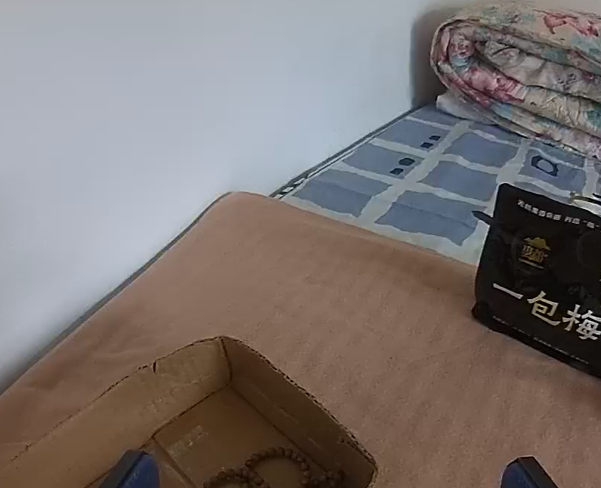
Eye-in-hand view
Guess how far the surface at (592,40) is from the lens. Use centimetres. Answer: Approximately 73.6 centimetres.
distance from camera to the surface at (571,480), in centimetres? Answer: 27.2 centimetres.
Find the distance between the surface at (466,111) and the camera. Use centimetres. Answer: Estimated at 98.8 centimetres.
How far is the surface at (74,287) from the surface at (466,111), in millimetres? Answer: Close to 902 millimetres.
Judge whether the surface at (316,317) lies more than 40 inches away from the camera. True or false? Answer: False.
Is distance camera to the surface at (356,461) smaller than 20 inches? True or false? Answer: True.
